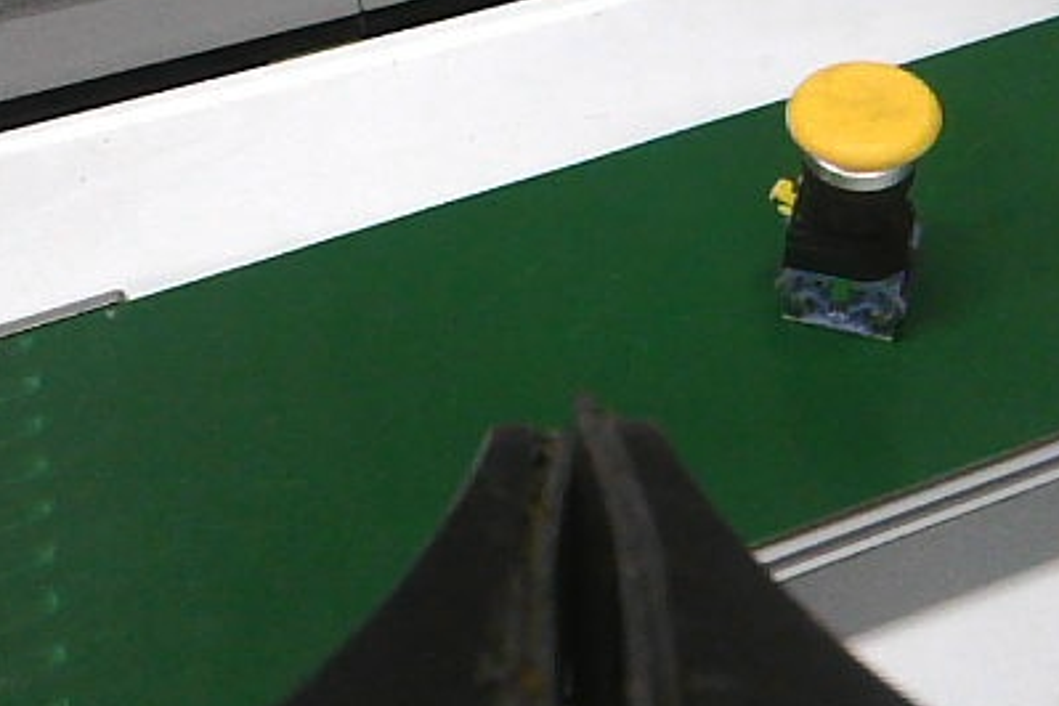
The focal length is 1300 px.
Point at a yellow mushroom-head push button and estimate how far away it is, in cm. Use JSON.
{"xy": [861, 118], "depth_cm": 32.1}
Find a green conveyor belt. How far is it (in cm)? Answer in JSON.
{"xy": [141, 508], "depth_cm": 35.1}
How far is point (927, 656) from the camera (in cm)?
37.5
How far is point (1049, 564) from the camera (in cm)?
39.1
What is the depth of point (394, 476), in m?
0.350
